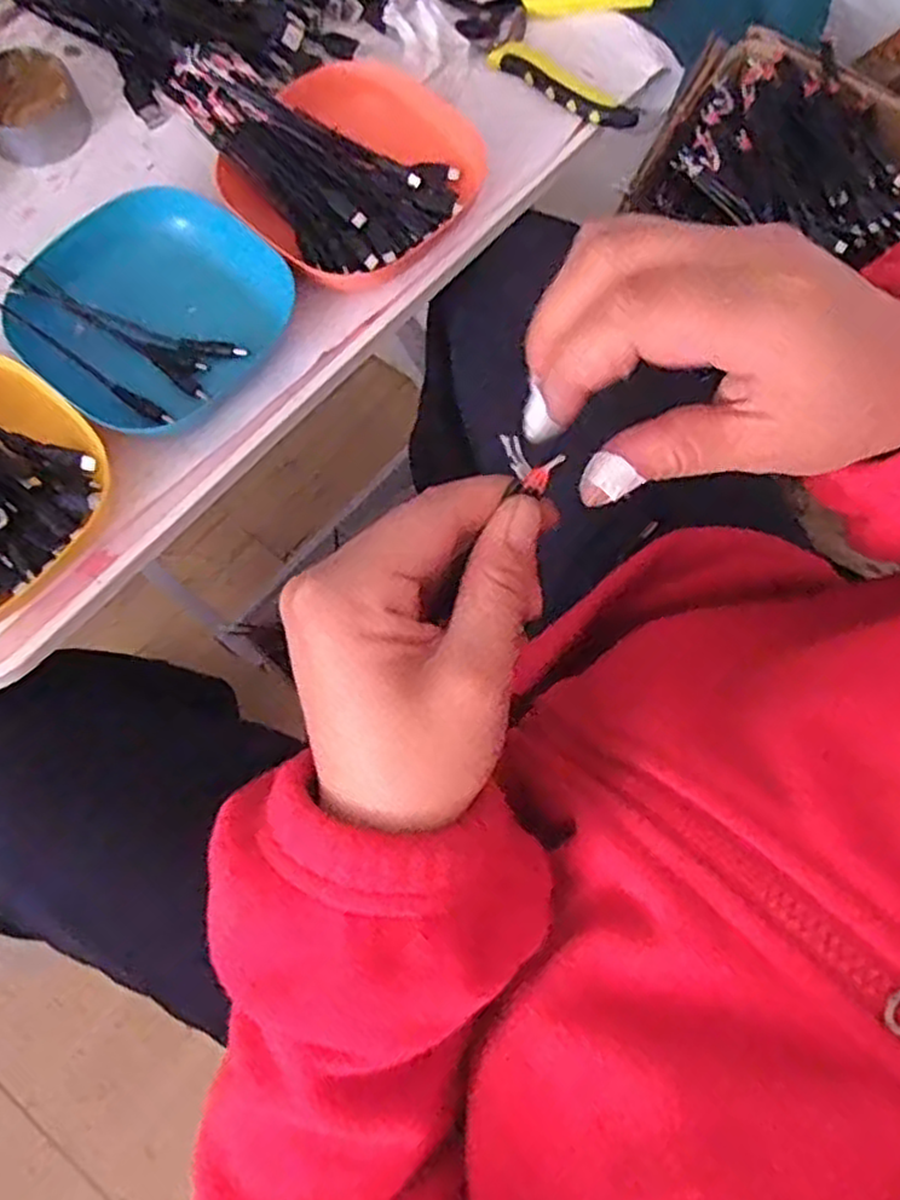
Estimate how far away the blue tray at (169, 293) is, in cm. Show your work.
Edge pixels: (229, 212), (68, 401)
Actual size ~ 14.0 cm
Size in pixels = sqrt((229 - 68)**2 + (401 - 212)**2) = 248 px
Focal length ~ 790 px
Depth = focal length * actual size / size in pixels = 790 * 14.0 / 248 = 44.6 cm
